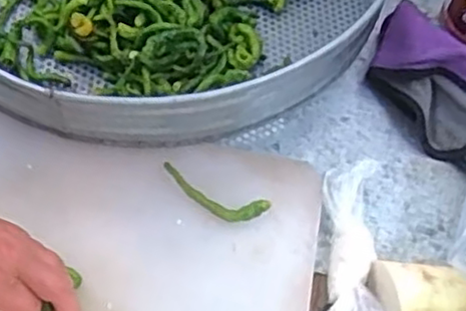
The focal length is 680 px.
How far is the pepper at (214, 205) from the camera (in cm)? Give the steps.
Edges: (164, 167), (269, 208)
Real span ≈ 9.6 cm
Span in the image = sqrt((269 - 164)^2 + (208 - 167)^2) = 113 px
Depth = focal length * real span / span in the image = 680 * 9.6 / 113 = 57.8 cm
